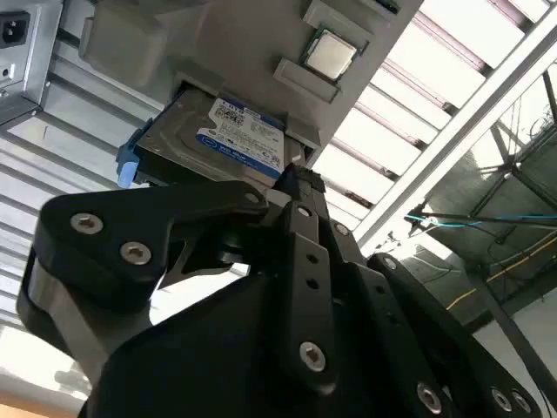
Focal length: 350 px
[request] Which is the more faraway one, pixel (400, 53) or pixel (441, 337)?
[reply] pixel (400, 53)
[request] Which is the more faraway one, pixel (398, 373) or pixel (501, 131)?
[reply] pixel (501, 131)
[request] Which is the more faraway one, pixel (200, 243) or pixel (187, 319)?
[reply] pixel (200, 243)
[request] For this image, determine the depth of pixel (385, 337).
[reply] 3.0 inches
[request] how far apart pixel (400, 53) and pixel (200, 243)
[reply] 10.3 inches
